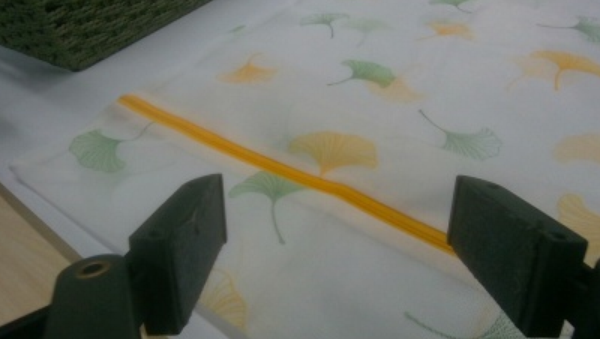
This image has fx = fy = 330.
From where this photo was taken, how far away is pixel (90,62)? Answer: ~329 mm
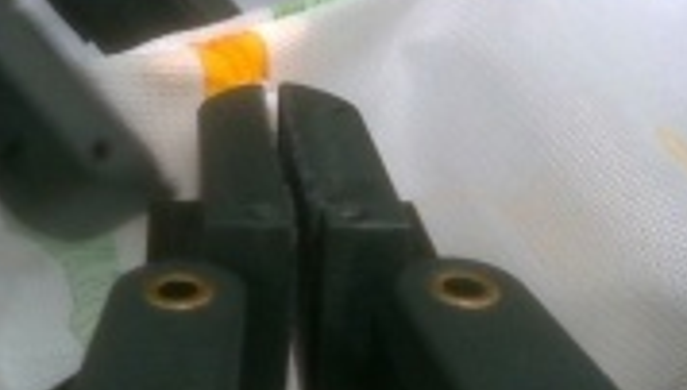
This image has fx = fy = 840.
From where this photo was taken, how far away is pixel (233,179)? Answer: ~80 mm
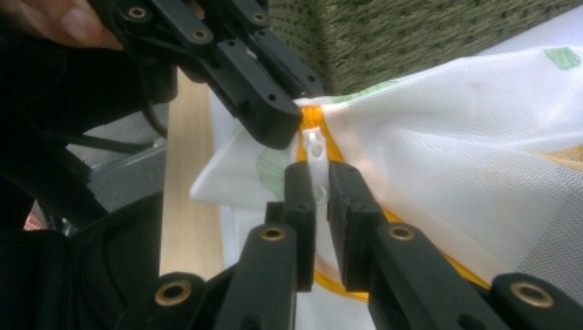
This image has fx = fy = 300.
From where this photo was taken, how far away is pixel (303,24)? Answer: ~224 mm
